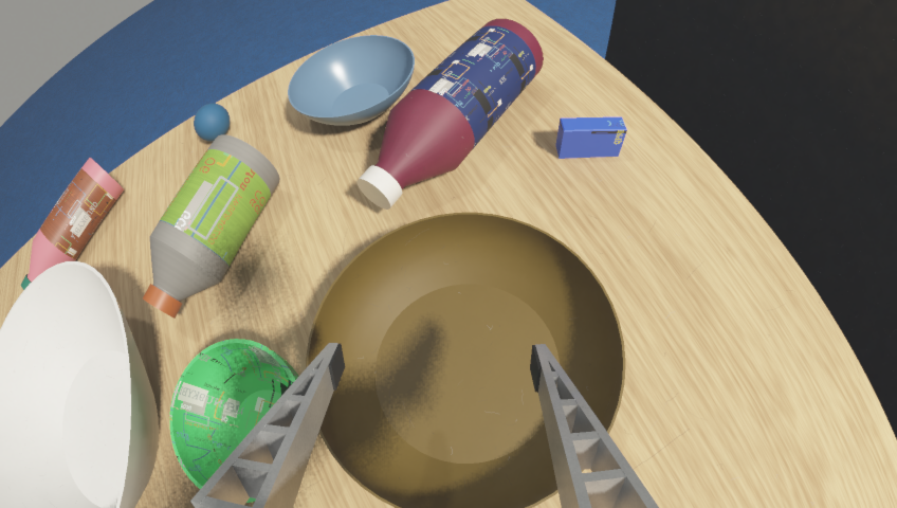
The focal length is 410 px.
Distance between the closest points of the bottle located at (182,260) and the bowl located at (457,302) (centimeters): 10.3 cm
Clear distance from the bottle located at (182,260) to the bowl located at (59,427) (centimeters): 1.9 cm
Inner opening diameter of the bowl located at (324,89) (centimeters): 11.5 cm
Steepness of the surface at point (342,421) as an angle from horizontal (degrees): 57 deg
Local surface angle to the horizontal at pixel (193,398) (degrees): 76 deg
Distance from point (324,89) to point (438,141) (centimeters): 17.4 cm
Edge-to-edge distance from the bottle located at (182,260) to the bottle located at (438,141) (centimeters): 7.6 cm
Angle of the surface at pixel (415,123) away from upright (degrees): 61 deg
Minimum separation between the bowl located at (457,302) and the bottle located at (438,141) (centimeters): 3.2 cm
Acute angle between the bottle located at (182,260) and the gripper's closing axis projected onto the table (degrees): 69 deg
